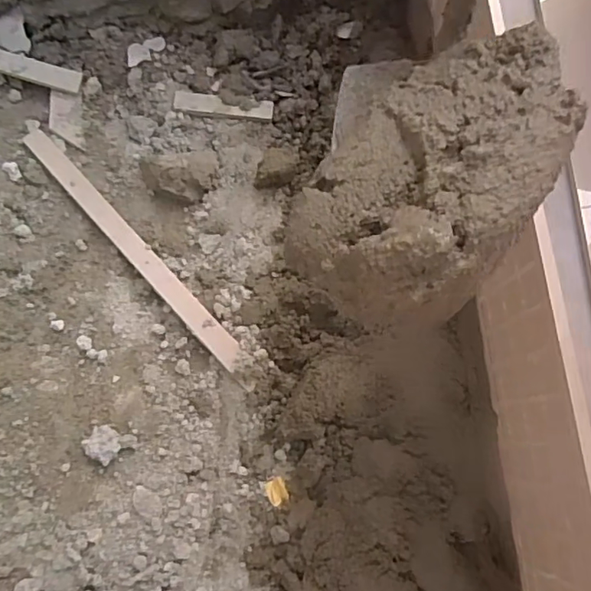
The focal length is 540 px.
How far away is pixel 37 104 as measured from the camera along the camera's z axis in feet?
1.565

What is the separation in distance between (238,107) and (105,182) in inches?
5.26

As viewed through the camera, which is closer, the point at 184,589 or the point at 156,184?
the point at 184,589

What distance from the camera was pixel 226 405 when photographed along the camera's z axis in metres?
0.418

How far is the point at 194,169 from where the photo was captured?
456 mm

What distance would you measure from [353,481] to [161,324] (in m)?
0.192

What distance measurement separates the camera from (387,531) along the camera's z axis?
377 millimetres

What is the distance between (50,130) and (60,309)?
0.161 meters

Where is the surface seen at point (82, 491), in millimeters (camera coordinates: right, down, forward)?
(-155, 142, 393)

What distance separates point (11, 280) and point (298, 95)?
290 millimetres

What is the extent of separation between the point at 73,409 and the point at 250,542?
0.545 feet

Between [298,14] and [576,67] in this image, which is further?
[576,67]

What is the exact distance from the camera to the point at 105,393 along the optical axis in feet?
1.381

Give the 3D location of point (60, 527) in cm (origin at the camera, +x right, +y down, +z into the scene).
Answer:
(-16.6, 16.4, 38.1)

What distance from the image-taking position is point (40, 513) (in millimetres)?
383

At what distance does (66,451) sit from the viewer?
402 millimetres

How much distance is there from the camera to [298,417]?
39.5 cm

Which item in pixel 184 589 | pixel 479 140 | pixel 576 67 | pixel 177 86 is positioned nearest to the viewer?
pixel 479 140

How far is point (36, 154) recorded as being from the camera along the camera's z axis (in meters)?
0.463

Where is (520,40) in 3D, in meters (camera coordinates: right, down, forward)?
(0.099, -0.112, 0.238)

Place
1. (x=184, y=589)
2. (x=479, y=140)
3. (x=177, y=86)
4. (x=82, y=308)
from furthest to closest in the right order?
(x=177, y=86) > (x=82, y=308) > (x=184, y=589) > (x=479, y=140)

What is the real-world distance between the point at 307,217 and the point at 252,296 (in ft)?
0.705

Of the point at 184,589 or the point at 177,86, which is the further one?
the point at 177,86
